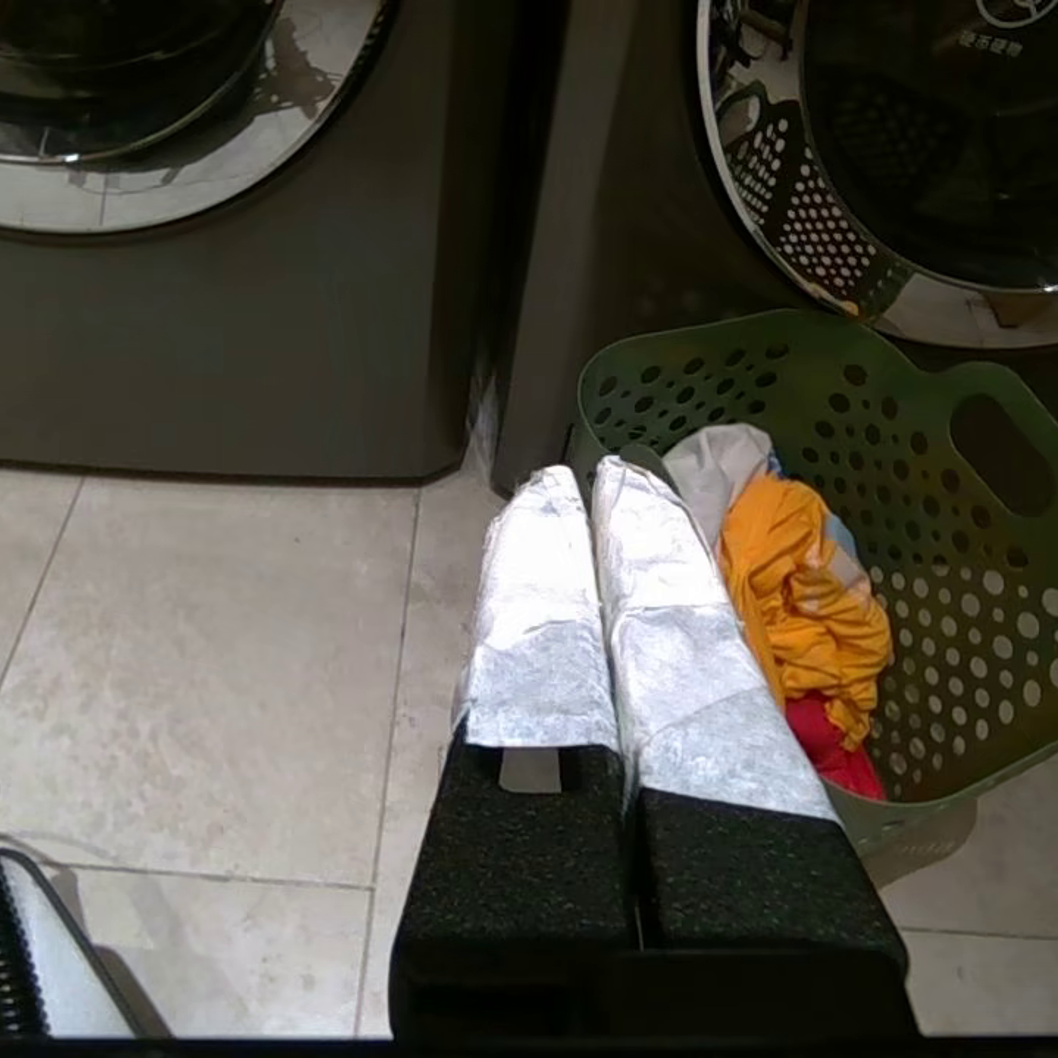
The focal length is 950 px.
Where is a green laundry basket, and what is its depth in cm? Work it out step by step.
Pixel: (1017, 666)
Edges: (721, 321), (1046, 755)
Apparent size = √((1046 − 721)² + (755 − 321)²) = 542 px
Physical size ≈ 38.6 cm
Distance from the camera = focal length × physical size ÷ apparent size = 950 × 38.6 ÷ 542 = 67.7 cm
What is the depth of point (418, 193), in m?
0.70
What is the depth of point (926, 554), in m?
0.74
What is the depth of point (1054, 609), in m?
0.66
